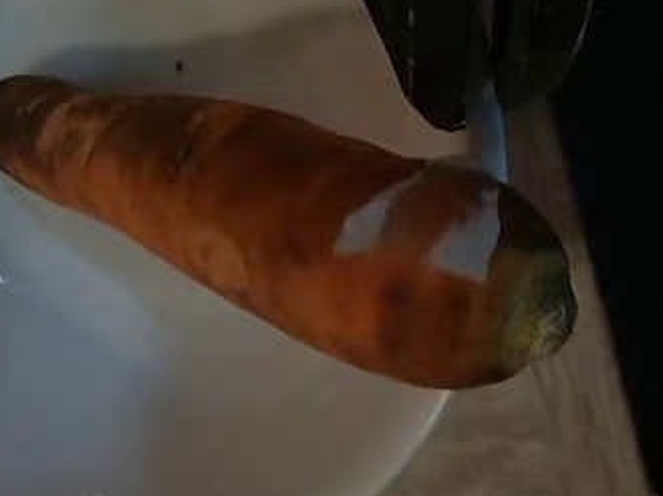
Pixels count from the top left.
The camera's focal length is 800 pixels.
Compute the depth of pixel (222, 365) in camera coordinates. Report lengths in cm. -> about 17.2 centimeters
Estimate the camera's range to pixel (581, 150). Report lengths in cm. -> about 15.8 centimeters
i need the depth for pixel (464, 188)
Report lengths in cm. -> about 8.6 centimeters
Give me the depth of pixel (311, 434). Report lengths in cm. -> about 15.2 centimeters
distance from pixel (321, 65) to pixel (581, 150) in cm? -> about 5.5 centimeters
